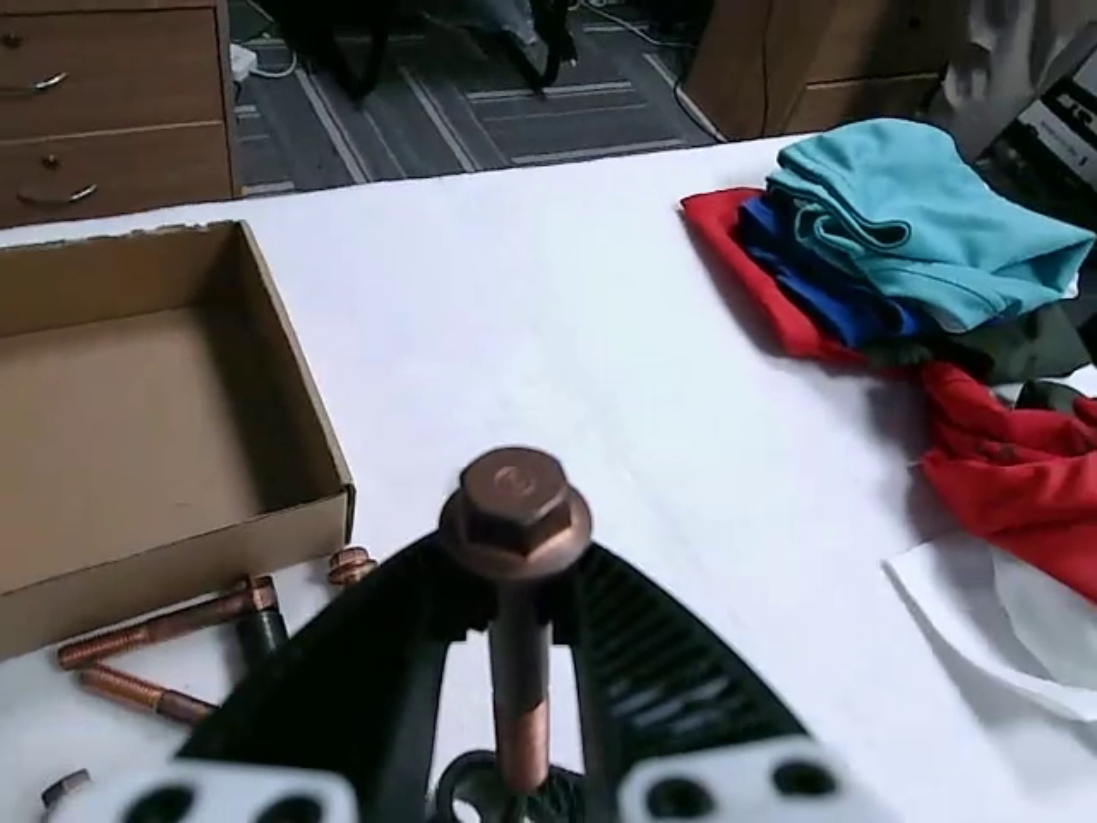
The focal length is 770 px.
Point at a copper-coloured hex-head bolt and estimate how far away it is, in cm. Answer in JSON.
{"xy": [352, 561], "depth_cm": 32.0}
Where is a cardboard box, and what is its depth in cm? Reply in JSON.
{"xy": [173, 467], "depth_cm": 33.6}
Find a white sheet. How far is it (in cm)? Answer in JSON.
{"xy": [539, 307], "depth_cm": 44.7}
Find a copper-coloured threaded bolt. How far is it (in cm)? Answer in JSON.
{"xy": [105, 681], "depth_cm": 27.6}
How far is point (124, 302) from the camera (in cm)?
36.7
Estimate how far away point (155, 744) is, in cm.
27.6
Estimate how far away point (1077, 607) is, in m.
0.357
